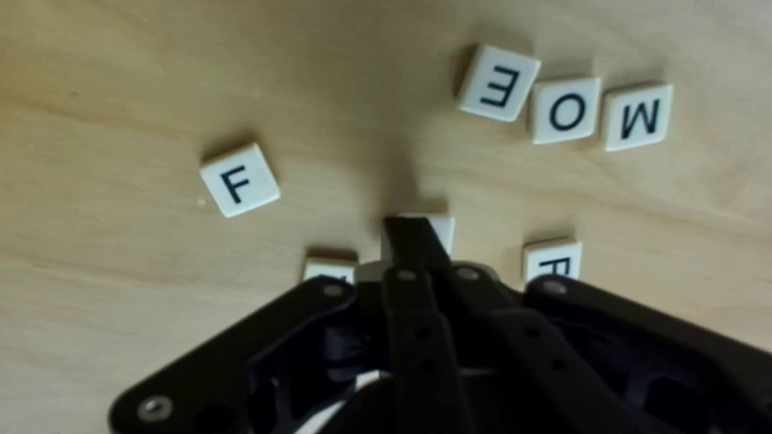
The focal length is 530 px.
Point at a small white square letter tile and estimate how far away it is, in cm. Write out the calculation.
Location: (636, 118)
Endpoints: (603, 117), (669, 117)
Apparent size = 669 - 603 = 66 px
Physical size ~ 2.1 cm
Depth = focal length * physical size / apparent size = 530 * 2.1 / 66 = 16.9 cm
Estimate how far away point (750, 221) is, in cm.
19.0
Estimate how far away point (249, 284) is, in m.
0.181
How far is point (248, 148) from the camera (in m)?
0.154
